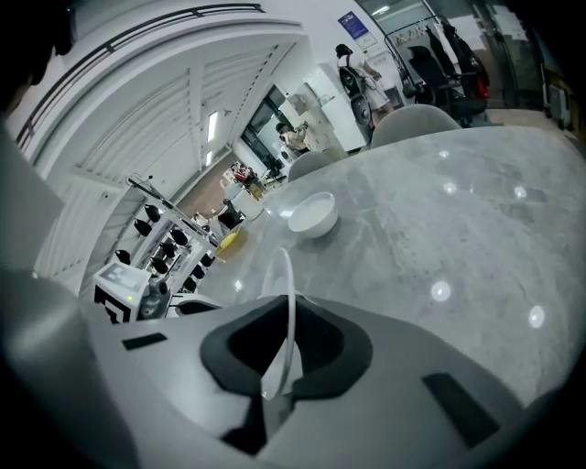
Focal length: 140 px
Prompt: Quick sanity check: the point at (x=254, y=158) more than 1000 centimeters out from the camera? True or false?
Response: false

Prompt: What is the depth value of the point at (x=222, y=321)? Reply in plain English.
Response: Around 6 centimeters.

Prompt: Which is nearer to the camera, would you say: the point at (x=209, y=124) or the point at (x=237, y=116)? Reply in plain English.
Response: I'd say the point at (x=209, y=124).

Prompt: How far is the point at (x=243, y=143) from where the picture was taken? Reply in plain English.
Response: Maybe 487 centimeters.

Prompt: the point at (x=336, y=289) further than 24 centimeters from cam
True or false?
Response: false

